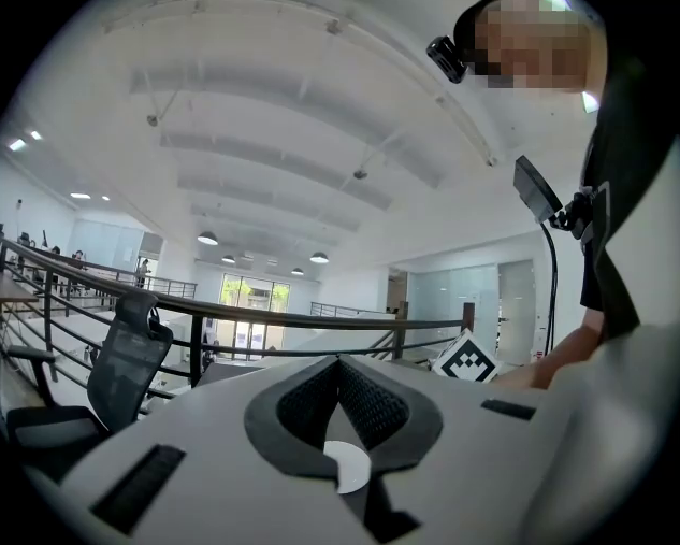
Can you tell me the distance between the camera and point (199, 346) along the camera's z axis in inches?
26.34

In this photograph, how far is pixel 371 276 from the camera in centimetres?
493.1

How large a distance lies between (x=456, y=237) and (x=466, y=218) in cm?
38.6

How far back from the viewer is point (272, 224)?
18.487 feet

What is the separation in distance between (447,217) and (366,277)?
9.721ft

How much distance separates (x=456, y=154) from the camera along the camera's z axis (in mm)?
2156

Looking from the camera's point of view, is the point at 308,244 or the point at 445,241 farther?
the point at 308,244

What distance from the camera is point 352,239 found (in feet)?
18.752

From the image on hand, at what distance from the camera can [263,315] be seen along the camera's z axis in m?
0.835

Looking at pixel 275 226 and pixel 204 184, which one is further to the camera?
pixel 275 226

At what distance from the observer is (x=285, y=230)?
582.7 cm

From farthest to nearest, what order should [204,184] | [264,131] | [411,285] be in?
[411,285], [204,184], [264,131]

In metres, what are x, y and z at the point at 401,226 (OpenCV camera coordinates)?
(1.512, -1.146, 3.805)

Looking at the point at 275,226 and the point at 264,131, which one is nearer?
the point at 264,131

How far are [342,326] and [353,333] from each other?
78.87 inches

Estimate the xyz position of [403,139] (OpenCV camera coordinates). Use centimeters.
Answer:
(106.8, -225.7, 219.8)

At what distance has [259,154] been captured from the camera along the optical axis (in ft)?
9.283

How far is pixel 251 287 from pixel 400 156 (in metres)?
7.232

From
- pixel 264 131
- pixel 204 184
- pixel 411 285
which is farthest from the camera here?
pixel 411 285

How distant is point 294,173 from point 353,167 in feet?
4.246

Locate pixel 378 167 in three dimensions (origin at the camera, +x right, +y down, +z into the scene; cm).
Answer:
(78.4, -214.6, 293.1)

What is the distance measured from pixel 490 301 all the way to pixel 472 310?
6.918 feet

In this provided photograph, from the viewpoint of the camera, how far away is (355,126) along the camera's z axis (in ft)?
6.829
